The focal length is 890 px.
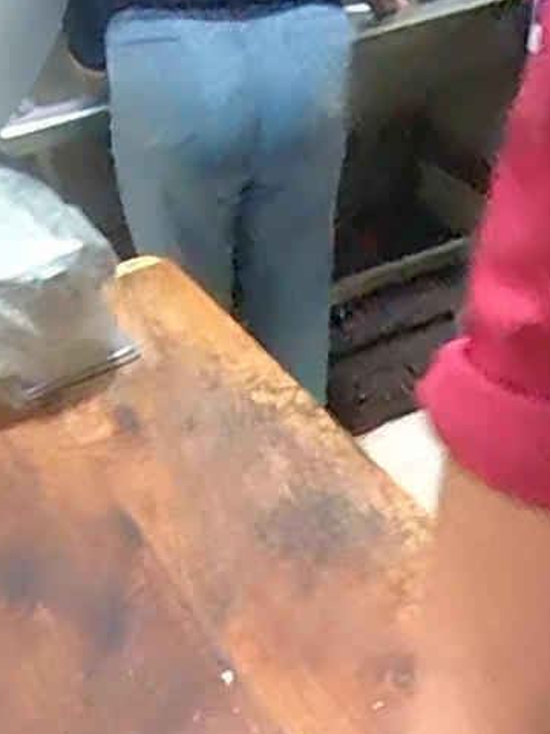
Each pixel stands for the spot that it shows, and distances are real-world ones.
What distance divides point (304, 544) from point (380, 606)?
0.259 ft

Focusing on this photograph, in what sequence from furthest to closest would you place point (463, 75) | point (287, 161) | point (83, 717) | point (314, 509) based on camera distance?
point (463, 75) > point (287, 161) > point (314, 509) > point (83, 717)

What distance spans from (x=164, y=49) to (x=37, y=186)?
44.1cm

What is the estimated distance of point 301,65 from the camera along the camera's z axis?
1294 mm

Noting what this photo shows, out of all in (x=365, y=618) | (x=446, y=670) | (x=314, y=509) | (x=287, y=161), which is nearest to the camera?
(x=446, y=670)

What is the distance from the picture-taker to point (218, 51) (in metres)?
1.274

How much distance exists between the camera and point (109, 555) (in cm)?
67.2

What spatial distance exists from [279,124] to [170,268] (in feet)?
1.453

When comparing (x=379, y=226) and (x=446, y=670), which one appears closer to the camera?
(x=446, y=670)

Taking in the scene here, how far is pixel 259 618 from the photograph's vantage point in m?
0.630

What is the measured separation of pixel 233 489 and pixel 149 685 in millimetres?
193

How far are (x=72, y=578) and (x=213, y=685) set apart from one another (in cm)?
14.1

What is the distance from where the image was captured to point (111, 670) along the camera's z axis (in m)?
0.594

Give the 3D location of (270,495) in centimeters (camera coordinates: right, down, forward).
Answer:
(-0.4, 10.6, 72.5)

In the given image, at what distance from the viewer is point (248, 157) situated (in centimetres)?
139.3

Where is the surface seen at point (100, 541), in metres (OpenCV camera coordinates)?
(-0.137, 0.138, 0.684)

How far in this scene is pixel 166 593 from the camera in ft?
2.116

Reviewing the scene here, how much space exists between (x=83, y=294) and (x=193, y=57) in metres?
0.578

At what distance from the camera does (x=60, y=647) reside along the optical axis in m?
0.606

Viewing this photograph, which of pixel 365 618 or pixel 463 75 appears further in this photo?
pixel 463 75

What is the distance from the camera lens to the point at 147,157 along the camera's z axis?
1331mm

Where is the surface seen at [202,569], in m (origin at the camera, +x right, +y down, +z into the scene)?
(-0.055, 0.153, 0.664)
